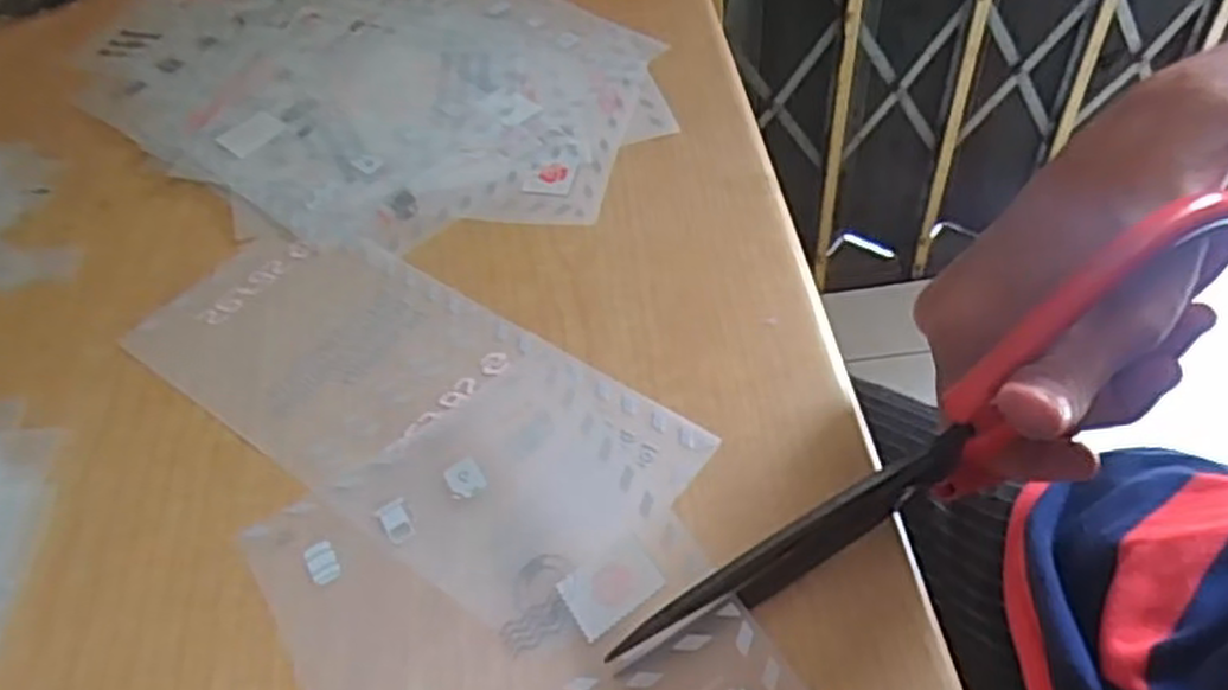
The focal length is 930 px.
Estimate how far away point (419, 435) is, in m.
0.322
